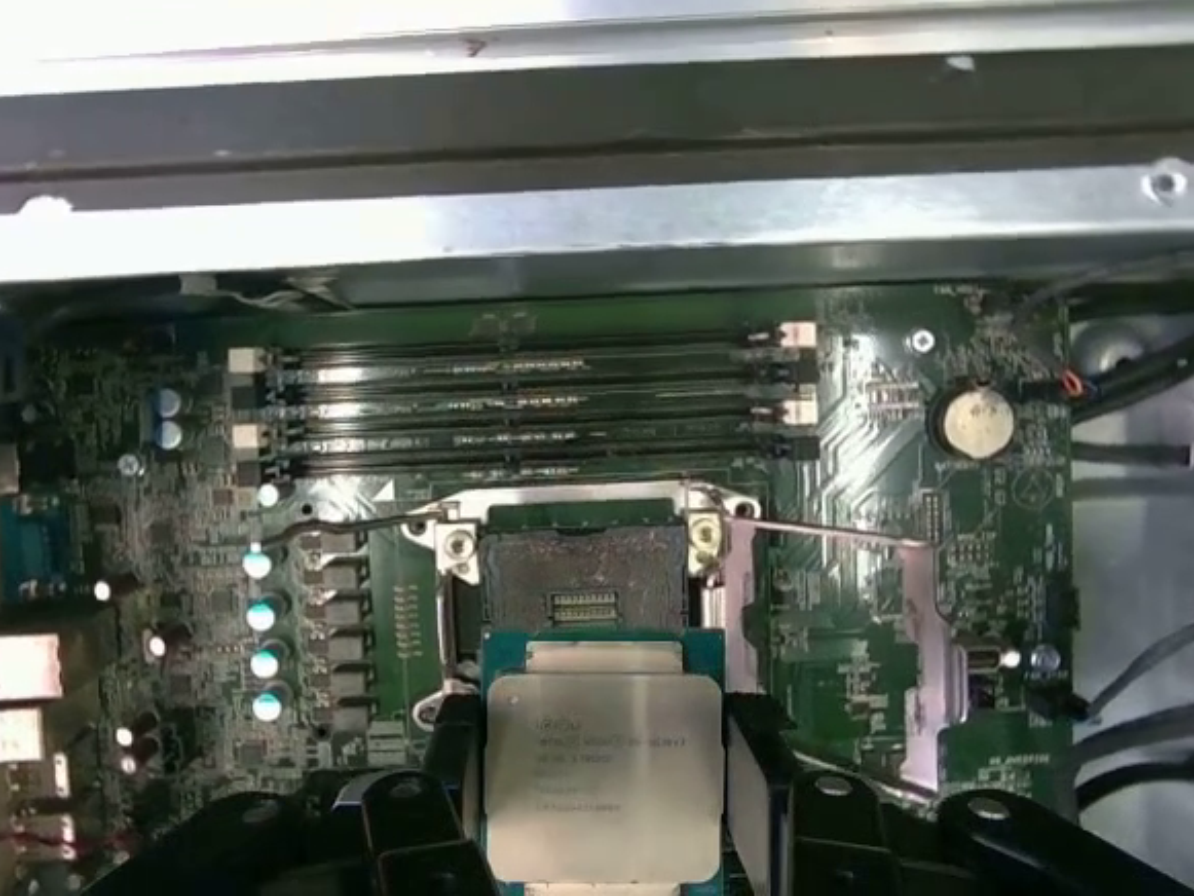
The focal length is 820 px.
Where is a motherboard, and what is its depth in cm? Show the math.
Pixel: (280, 520)
Edges: (3, 595), (1069, 525)
Apparent size = √((1069 − 3)² + (595 − 525)²) = 1068 px
True size ≈ 30.7 cm
Distance = focal length × true size ÷ apparent size = 820 × 30.7 ÷ 1068 = 23.6 cm
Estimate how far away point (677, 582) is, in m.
0.234
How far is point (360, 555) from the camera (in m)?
0.236
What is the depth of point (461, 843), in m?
0.100
